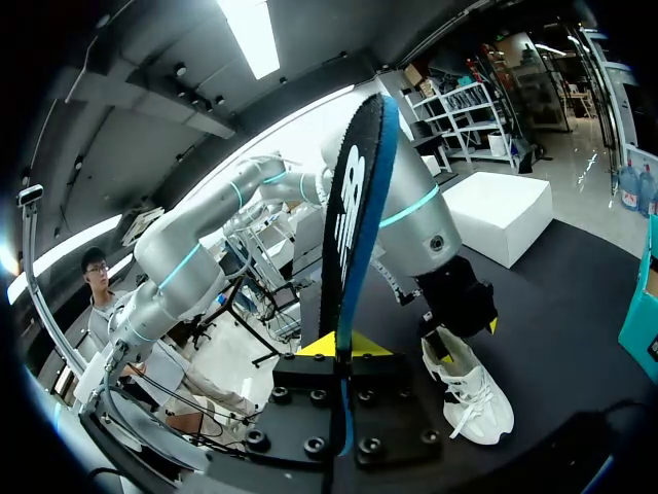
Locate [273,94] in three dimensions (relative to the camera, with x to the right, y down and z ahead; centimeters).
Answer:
(-153.0, -343.8, 355.8)

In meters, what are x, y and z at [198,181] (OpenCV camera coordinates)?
(-3.328, -1.635, 3.919)

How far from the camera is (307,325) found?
79.2cm

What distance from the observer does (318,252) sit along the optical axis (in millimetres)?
1373

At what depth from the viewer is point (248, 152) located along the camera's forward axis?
13.132 ft

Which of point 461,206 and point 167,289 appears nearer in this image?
point 167,289

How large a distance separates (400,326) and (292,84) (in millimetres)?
5041

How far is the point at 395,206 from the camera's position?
211 mm

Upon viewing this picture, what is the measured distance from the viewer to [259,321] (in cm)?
272.8

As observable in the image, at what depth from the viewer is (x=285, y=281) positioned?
214.9cm

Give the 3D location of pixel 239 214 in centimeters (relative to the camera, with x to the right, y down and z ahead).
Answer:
(-90.3, -33.1, 167.1)

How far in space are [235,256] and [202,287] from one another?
2085mm

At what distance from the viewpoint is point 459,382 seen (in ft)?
0.825

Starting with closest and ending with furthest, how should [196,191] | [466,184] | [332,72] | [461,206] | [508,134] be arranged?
[461,206]
[466,184]
[508,134]
[332,72]
[196,191]

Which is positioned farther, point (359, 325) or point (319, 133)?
point (319, 133)

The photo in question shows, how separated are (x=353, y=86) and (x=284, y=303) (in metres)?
4.575

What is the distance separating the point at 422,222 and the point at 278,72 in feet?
15.051

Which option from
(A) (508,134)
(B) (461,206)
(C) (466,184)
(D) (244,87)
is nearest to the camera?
(B) (461,206)

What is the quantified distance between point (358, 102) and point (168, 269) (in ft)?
16.565

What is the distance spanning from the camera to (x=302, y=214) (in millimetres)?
4136

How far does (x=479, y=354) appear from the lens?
362 millimetres

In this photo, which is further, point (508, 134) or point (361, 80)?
point (361, 80)

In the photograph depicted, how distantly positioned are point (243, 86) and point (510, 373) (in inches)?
181.84
